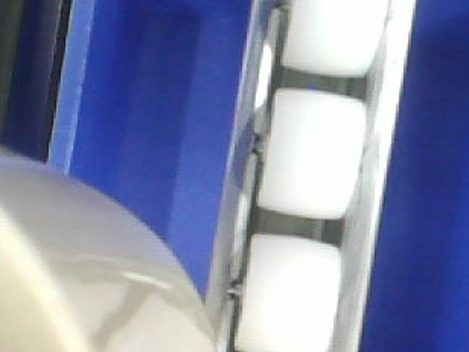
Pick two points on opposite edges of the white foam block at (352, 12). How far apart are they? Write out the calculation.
True span ~ 2.3 cm
Endpoints: (293, 2), (386, 18)
Apparent span = sqrt((386 - 293)**2 + (18 - 2)**2) = 94 px
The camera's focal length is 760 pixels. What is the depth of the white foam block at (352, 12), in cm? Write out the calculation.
Distance = focal length * true span / apparent span = 760 * 2.3 / 94 = 18.6 cm
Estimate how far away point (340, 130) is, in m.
0.18
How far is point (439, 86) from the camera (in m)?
0.66
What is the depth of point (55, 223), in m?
0.10
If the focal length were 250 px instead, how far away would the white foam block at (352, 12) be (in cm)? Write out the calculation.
Distance = focal length * true span / apparent span = 250 * 2.3 / 94 = 6.1 cm
